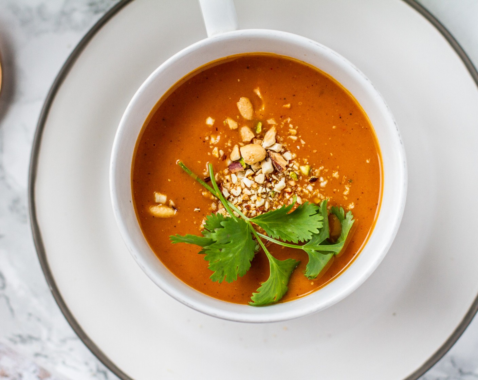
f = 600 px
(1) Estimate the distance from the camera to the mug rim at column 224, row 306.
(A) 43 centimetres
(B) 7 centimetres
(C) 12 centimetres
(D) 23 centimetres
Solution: D
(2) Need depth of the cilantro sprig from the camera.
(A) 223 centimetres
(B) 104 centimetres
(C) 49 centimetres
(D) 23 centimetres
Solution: D
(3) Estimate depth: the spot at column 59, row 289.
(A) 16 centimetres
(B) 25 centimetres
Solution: B
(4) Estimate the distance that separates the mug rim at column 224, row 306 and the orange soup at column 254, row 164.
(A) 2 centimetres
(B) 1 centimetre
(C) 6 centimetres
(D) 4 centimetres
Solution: C
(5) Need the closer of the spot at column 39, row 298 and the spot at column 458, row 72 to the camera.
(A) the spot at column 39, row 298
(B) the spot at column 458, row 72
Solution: B
